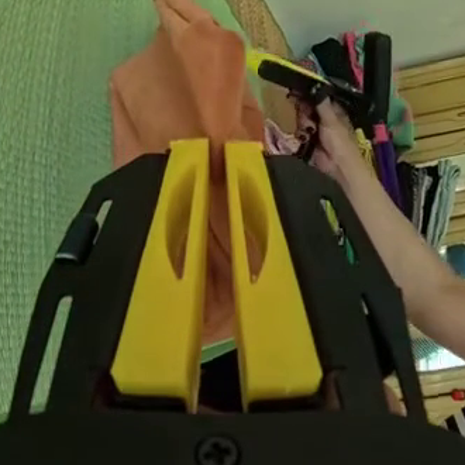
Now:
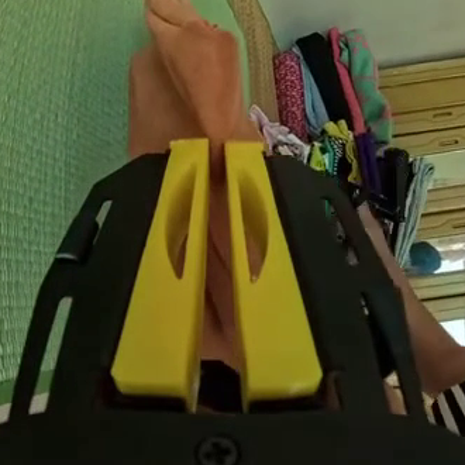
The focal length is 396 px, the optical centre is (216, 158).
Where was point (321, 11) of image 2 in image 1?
[336, 16]
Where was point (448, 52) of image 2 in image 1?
out of view
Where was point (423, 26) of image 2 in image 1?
[442, 22]
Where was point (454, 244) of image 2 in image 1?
out of view
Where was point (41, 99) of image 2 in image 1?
[15, 142]
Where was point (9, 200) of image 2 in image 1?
out of view
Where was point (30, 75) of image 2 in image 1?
[1, 119]
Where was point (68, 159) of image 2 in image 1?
[47, 199]
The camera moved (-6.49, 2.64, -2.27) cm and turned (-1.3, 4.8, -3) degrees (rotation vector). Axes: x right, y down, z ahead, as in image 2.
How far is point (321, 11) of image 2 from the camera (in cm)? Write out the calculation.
In image 1: (336, 16)
Lens distortion: too large to triangulate
Depth by eye ≈ 200.4 cm
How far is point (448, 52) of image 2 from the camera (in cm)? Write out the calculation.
In image 1: out of view, so can't triangulate
Depth by eye ≈ 241.1 cm
